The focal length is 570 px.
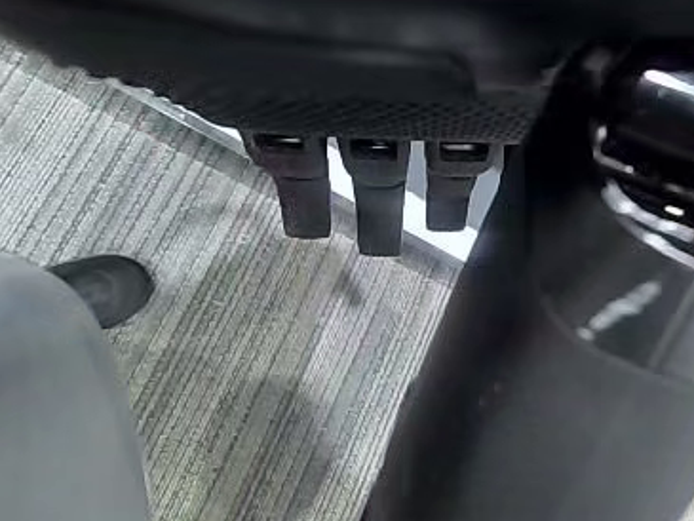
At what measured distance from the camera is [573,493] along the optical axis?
0.242 ft

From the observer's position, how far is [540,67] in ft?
0.200

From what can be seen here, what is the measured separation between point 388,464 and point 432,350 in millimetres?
25

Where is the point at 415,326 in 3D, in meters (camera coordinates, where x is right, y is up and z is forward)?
(0.086, -0.081, 0.710)

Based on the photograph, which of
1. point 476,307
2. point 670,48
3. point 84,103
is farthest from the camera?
point 84,103

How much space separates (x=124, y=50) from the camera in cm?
6.6

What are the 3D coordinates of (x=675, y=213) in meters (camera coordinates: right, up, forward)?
(0.038, 0.005, 0.061)

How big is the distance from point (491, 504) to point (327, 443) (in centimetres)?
61.6

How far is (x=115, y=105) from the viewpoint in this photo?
63.5cm

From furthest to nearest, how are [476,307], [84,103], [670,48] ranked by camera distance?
[84,103] → [476,307] → [670,48]

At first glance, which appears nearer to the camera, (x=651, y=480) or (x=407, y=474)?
(x=651, y=480)

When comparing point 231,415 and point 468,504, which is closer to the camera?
point 468,504

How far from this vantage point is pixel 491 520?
0.082 metres

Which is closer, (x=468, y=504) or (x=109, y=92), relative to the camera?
(x=468, y=504)

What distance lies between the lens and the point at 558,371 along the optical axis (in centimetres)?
6.8

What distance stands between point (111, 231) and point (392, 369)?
33.8cm

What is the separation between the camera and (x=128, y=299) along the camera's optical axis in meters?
0.592

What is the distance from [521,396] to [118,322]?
1.943 feet

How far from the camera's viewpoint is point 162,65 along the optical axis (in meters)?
0.068

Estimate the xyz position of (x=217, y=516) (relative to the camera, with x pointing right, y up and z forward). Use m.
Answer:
(-0.129, -0.264, 0.634)

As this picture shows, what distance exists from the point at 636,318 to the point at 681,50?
0.029 m

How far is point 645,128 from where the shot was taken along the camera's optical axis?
5.7 cm

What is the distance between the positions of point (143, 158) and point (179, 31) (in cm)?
61.3
